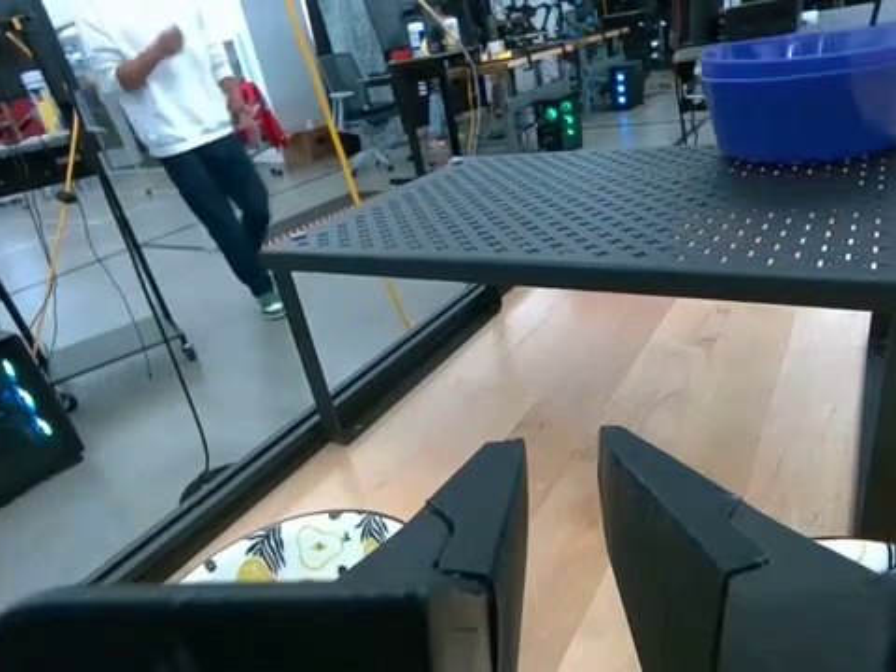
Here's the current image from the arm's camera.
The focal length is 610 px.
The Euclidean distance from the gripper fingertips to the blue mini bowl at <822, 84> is 24 cm.
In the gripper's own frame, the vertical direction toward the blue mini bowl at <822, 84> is up.
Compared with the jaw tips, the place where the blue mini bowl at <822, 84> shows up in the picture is higher.
